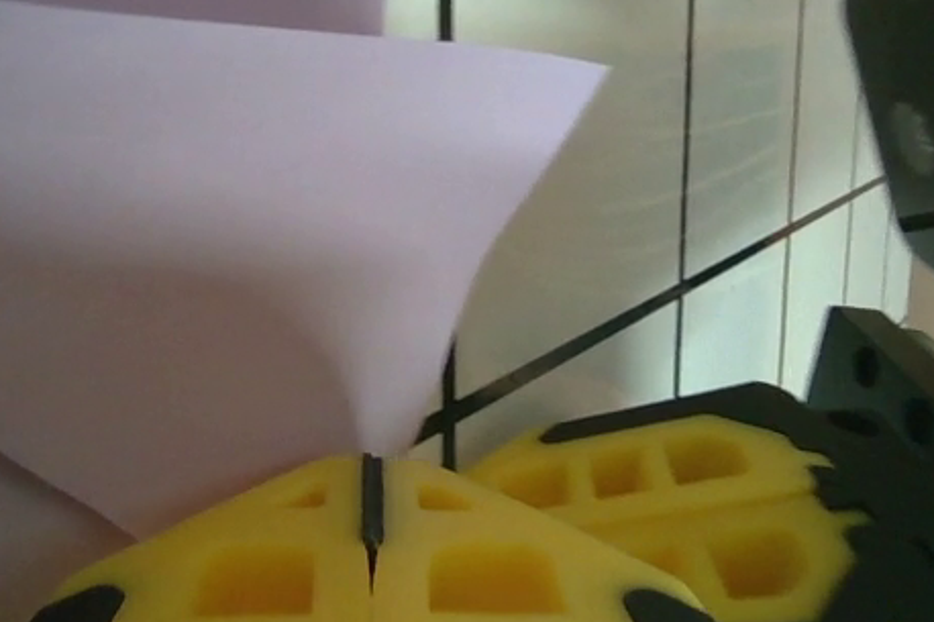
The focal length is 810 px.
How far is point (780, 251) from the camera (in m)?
0.271
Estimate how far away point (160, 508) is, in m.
0.087
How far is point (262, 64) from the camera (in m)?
0.093
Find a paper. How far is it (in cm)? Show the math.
Location: (168, 251)
Edges: (102, 515), (157, 20)
Size in pixels = √((157 - 102)² + (515 - 20)²) = 498 px
Physical size ≈ 5.1 cm
Distance from the camera = focal length × physical size / size in pixels = 810 × 5.1 / 498 = 8.3 cm
